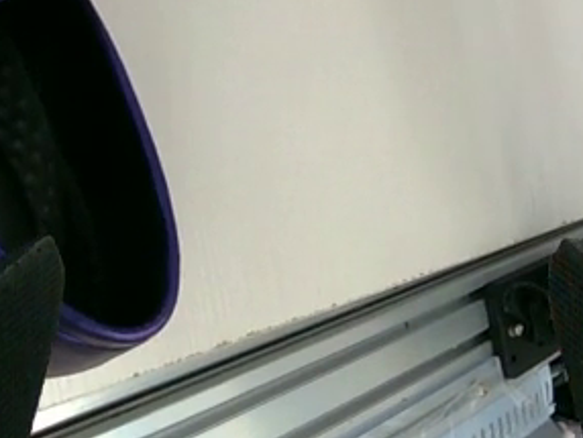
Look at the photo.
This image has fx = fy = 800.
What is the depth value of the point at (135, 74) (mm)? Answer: 371 mm.
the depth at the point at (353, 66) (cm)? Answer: 48.0 cm.
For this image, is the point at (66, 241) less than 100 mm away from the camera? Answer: No.
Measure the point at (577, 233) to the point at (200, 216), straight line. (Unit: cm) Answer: 39.9 cm.
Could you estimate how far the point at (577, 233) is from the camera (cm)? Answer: 67.2 cm.
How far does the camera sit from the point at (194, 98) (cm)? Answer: 39.6 cm.
